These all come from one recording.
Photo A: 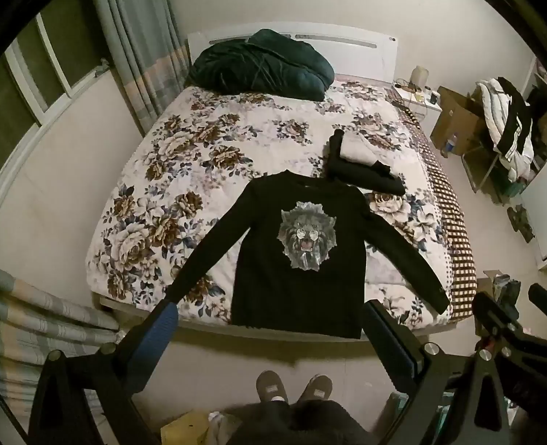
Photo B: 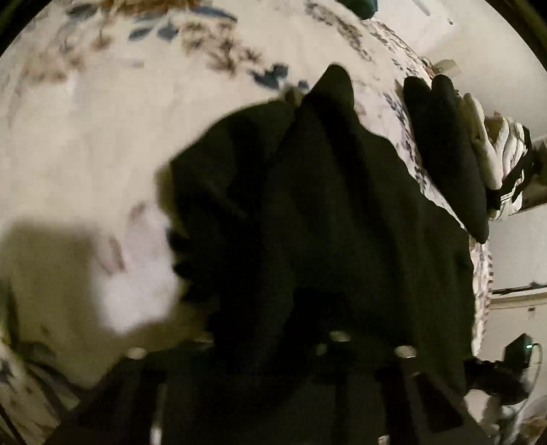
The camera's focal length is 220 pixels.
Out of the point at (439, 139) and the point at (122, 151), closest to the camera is the point at (122, 151).
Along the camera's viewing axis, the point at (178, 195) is 4.8 inches out.
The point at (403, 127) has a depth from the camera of 11.6 inches.
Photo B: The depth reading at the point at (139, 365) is 2.3 inches.
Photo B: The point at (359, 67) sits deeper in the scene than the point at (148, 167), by 6.8 inches.
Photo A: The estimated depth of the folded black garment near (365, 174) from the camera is 30.9 inches.
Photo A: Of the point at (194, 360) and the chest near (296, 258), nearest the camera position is the chest near (296, 258).
